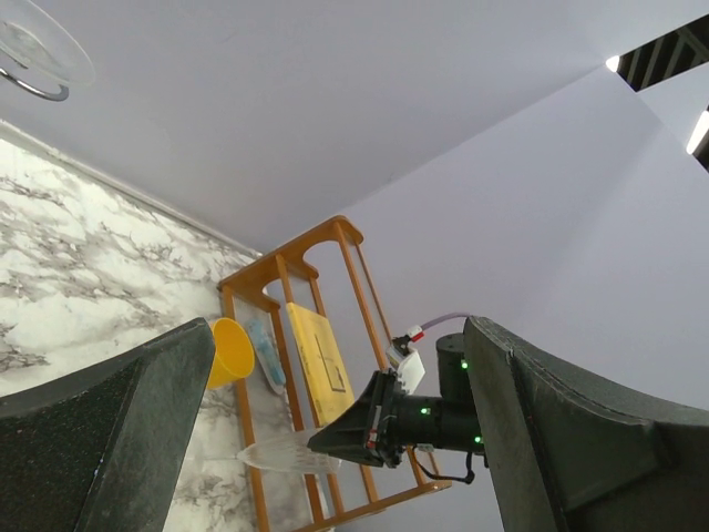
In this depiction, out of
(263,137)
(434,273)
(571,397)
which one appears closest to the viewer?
(571,397)

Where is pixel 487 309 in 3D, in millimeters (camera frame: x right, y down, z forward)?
(268, 78, 898)

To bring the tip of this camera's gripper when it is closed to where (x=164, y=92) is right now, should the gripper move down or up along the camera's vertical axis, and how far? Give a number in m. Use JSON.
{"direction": "up", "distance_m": 0.295}

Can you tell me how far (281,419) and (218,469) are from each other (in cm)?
21.7

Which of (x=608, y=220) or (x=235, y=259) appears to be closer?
(x=608, y=220)

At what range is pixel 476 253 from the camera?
0.94m

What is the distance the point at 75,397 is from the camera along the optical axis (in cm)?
8.0

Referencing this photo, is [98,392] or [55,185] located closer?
[98,392]

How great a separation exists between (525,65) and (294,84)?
47.8 centimetres

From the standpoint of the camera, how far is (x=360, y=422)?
500 millimetres

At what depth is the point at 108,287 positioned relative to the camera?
63.7 cm

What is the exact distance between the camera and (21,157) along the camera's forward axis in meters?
0.61

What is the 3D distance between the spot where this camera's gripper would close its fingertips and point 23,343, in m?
0.51

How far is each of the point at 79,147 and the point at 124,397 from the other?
30.02 inches

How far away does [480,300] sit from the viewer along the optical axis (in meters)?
0.91

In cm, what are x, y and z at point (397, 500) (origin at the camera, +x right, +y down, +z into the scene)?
(5.2, 30.9, 58.4)

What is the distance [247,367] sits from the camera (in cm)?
58.0

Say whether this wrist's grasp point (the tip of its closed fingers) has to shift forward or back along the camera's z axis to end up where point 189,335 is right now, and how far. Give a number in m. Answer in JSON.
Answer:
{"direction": "back", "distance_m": 0.021}

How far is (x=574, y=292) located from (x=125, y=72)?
33.33 inches

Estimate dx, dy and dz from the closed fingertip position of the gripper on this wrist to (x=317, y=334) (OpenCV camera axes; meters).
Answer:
(-0.069, 0.096, 0.653)

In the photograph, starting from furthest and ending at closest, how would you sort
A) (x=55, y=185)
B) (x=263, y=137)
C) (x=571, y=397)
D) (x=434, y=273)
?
(x=434, y=273), (x=263, y=137), (x=55, y=185), (x=571, y=397)

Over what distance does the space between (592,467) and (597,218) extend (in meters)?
0.90

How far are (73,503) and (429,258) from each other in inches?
36.92

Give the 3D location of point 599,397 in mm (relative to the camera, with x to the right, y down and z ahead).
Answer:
(44, 23, 78)

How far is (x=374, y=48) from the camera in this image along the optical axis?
72.0 cm

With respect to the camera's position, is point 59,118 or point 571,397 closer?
point 571,397

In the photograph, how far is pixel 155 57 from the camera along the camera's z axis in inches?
24.11
